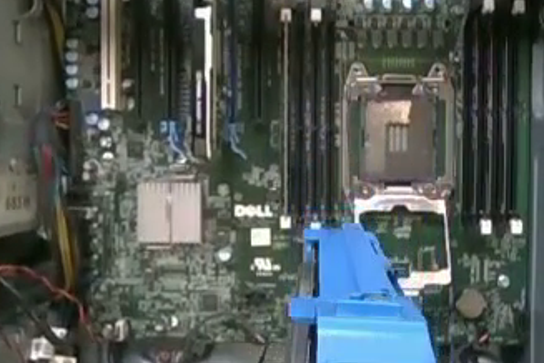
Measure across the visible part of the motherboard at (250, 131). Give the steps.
Actual size ≈ 31.3 cm
Endpoints: (78, 138), (528, 120)
Size in the image = √((528 − 78)² + (138 − 120)²) = 450 px
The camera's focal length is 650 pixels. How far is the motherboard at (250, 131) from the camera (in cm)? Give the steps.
Depth = focal length × actual size / size in the image = 650 × 31.3 / 450 = 45.2 cm
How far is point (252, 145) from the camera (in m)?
0.454
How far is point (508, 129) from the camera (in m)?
0.449
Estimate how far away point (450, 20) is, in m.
0.448
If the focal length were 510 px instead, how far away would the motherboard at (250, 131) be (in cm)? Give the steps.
Depth = focal length × actual size / size in the image = 510 × 31.3 / 450 = 35.5 cm
